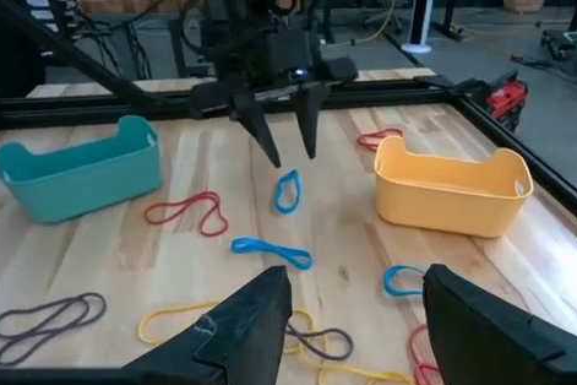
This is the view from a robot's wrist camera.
Q1. Would tapping the teal basket at (64, 183) from the left move it closer to the middle of the image?
[A] no
[B] yes
A1. [B]

Q2. For the yellow plastic tub at (440, 194) to come early in a sideways sweep across the picture, which side should the sweep start on, left or right?
[A] right
[B] left
A2. [A]

